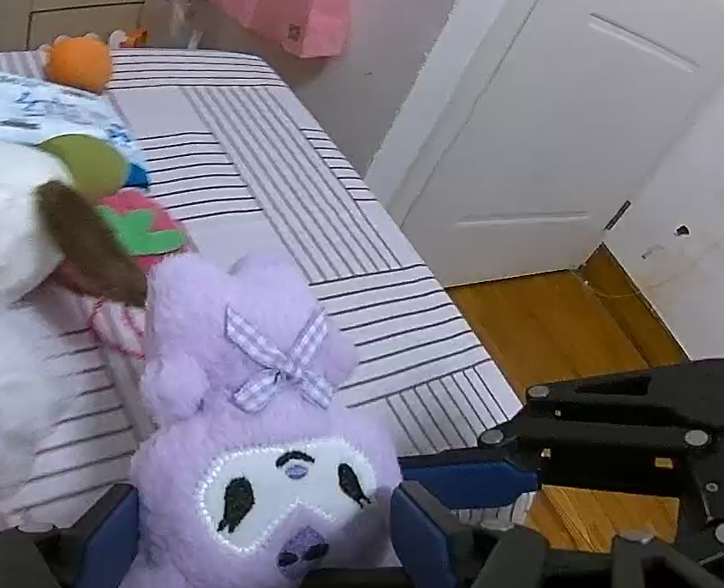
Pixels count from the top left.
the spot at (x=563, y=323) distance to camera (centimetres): 160.3
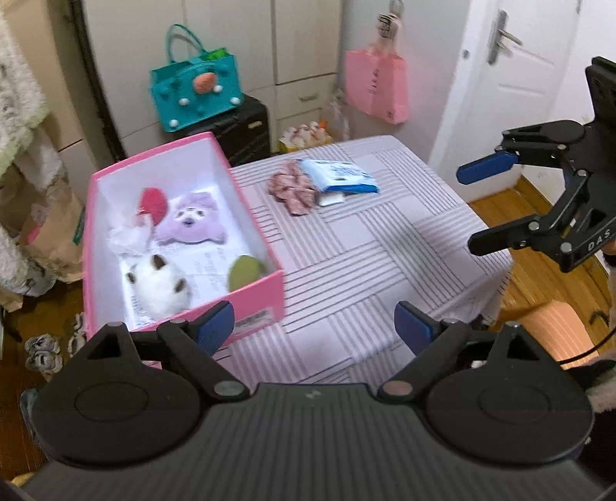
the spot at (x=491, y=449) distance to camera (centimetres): 3.4
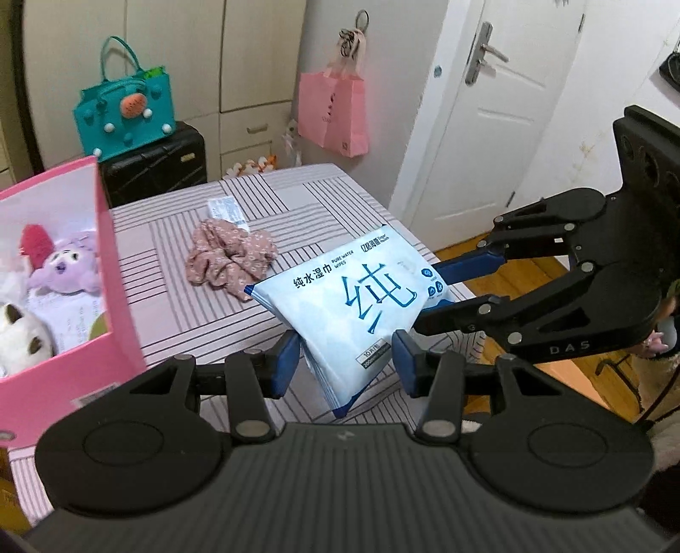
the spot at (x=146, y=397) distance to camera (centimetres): 6.2
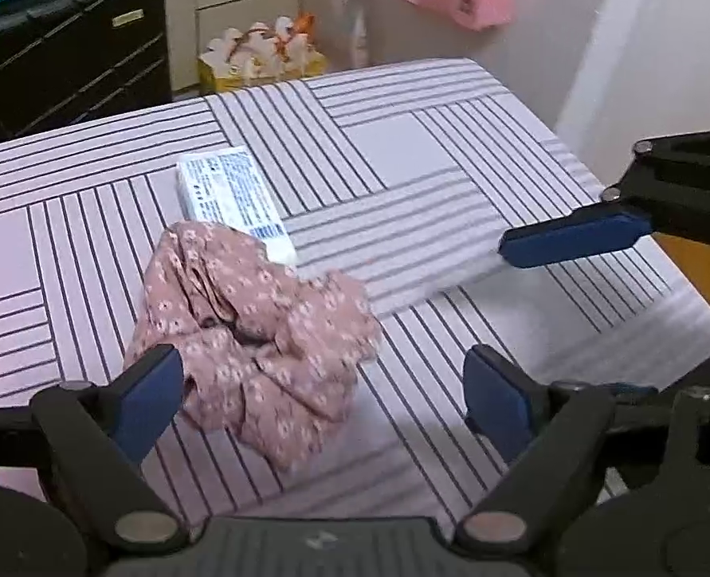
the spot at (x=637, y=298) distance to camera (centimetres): 32.1
